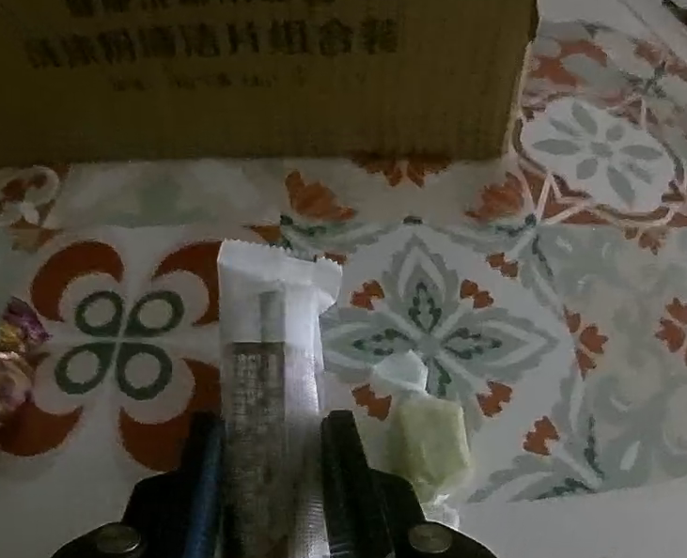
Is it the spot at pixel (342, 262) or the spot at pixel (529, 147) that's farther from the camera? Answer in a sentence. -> In terms of distance to the camera, between the spot at pixel (342, 262) and the spot at pixel (529, 147) the larger belongs to the spot at pixel (529, 147).
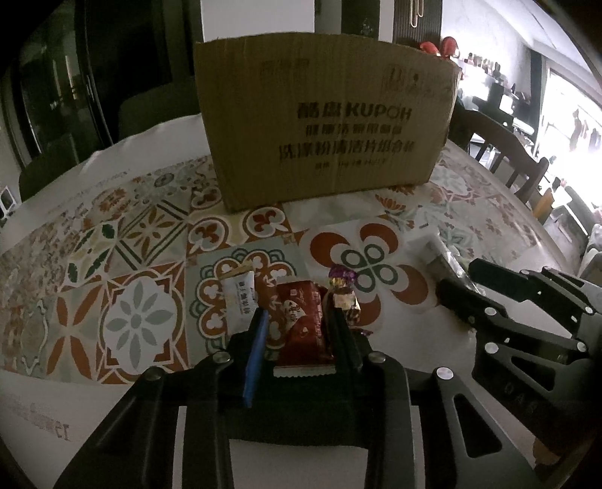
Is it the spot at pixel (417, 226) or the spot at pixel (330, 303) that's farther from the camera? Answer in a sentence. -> In terms of distance to the camera, between the spot at pixel (417, 226) and the spot at pixel (330, 303) the larger belongs to the spot at pixel (417, 226).
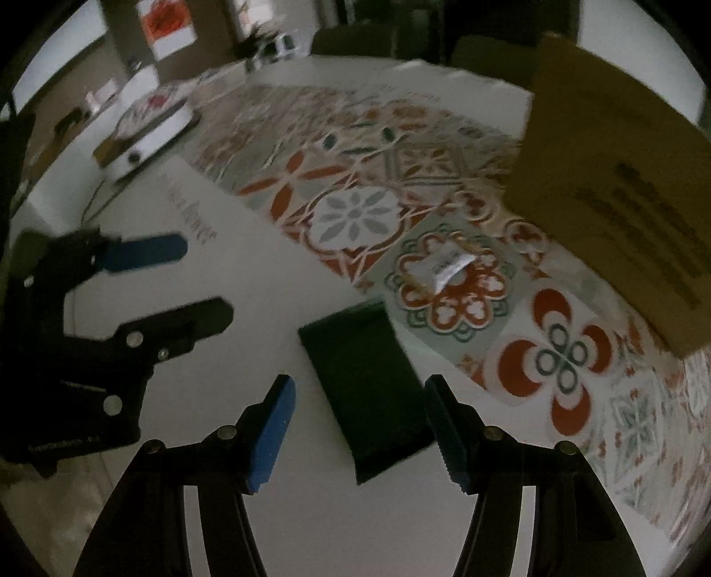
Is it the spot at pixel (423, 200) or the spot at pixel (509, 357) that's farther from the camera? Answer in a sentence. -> In terms of distance to the camera, between the spot at pixel (423, 200) and the spot at pixel (509, 357) the larger belongs to the spot at pixel (423, 200).
